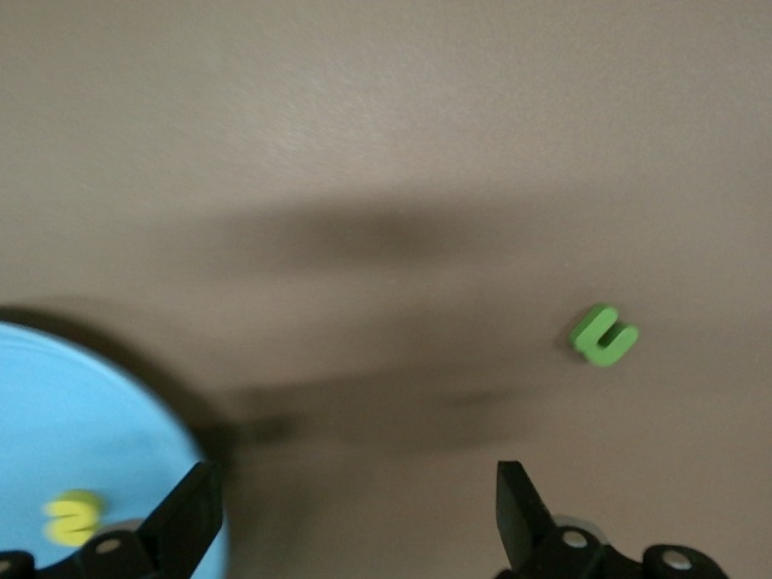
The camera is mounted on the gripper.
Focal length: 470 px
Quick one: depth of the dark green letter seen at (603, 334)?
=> Approximately 216 mm.
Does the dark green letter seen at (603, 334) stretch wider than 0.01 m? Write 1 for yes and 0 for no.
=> 1
